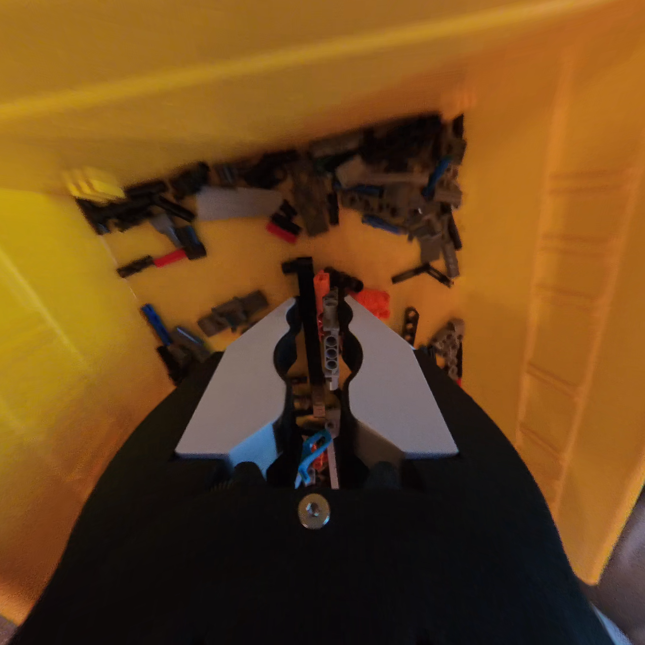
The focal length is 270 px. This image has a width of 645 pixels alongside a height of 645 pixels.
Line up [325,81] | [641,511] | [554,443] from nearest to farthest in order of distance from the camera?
[325,81] → [554,443] → [641,511]

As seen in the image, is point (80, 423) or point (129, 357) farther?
point (129, 357)

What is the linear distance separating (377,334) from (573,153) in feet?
0.324

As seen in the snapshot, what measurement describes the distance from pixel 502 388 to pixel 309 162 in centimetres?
17.5

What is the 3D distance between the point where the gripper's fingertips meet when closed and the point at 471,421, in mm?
100

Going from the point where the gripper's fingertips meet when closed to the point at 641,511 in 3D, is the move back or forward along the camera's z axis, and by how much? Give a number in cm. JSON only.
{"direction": "forward", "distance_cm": 15.7}

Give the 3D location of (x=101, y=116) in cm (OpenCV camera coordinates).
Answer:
(-4.9, -4.6, 6.0)

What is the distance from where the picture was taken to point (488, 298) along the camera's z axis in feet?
0.522

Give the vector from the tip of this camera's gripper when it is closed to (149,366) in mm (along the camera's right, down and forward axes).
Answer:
(-84, 36, -20)

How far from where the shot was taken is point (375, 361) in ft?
0.296

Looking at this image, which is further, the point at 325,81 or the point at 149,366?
the point at 149,366

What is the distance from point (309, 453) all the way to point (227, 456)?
4.78 inches

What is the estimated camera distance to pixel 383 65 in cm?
7.1

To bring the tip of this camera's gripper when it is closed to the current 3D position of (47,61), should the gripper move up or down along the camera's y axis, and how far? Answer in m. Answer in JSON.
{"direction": "up", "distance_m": 0.027}

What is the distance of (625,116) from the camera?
8.6 cm

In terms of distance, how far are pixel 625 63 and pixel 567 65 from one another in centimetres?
1.7

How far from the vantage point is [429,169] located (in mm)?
138

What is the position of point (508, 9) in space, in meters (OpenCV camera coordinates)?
(0.042, -0.071, 0.061)

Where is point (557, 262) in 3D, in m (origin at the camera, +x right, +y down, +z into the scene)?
(0.103, -0.026, 0.118)

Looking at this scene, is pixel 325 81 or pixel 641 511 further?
pixel 641 511

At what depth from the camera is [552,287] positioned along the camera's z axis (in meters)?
0.124

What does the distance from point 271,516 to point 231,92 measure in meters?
0.093

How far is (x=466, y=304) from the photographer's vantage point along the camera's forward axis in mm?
177

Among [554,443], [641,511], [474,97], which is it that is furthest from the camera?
[641,511]

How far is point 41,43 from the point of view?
0.130 feet

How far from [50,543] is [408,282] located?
18.0 cm

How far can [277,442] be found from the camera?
0.237 ft
